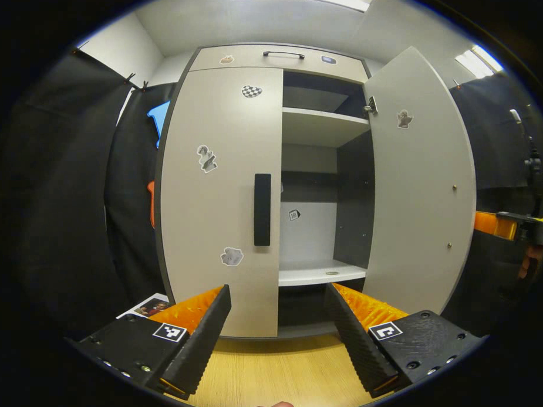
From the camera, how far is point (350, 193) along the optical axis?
565 millimetres

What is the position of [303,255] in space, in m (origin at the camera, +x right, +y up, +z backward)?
(0.122, -0.226, -0.685)

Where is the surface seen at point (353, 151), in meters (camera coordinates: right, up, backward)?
(0.253, 0.186, -0.527)

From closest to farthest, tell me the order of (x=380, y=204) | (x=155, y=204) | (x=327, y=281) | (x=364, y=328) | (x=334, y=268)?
1. (x=364, y=328)
2. (x=155, y=204)
3. (x=380, y=204)
4. (x=327, y=281)
5. (x=334, y=268)

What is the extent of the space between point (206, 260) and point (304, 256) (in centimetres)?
43.3

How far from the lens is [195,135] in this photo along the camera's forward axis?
33.6cm

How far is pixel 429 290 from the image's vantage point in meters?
0.20

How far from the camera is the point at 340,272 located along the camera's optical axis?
448mm

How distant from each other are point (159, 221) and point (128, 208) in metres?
0.57

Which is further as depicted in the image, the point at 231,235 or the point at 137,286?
the point at 137,286

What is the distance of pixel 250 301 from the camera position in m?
0.37

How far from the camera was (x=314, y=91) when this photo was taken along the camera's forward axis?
0.47m

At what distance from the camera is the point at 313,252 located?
0.69 meters

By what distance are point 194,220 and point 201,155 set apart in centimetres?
14.5

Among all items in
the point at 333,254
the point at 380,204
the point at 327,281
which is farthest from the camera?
the point at 333,254

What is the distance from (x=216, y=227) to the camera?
35.1 cm

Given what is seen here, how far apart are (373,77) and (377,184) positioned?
1.042ft

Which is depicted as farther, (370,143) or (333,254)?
(333,254)

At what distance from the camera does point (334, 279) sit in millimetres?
418

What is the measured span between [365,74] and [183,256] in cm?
70.9

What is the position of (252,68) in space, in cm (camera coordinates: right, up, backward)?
(-5.3, 37.2, -34.0)

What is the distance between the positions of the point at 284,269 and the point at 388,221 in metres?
0.34

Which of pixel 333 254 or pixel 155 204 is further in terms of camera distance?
pixel 333 254
